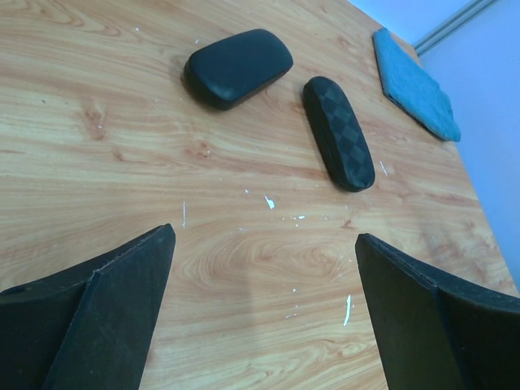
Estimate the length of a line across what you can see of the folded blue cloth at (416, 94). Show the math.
Physical size ≈ 26.6 cm
Edge pixels: (375, 50), (459, 139)
Size in pixels = √((459 − 375)² + (139 − 50)²) = 122 px
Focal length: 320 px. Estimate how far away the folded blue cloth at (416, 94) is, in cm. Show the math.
Depth = focal length × physical size ÷ size in pixels = 320 × 26.6 ÷ 122 = 69.8 cm
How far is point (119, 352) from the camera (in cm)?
9.7
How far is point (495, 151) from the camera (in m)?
0.73
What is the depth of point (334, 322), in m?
0.31
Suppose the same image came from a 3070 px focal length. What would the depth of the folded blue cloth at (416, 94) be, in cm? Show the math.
Depth = focal length × physical size ÷ size in pixels = 3070 × 26.6 ÷ 122 = 669.4 cm
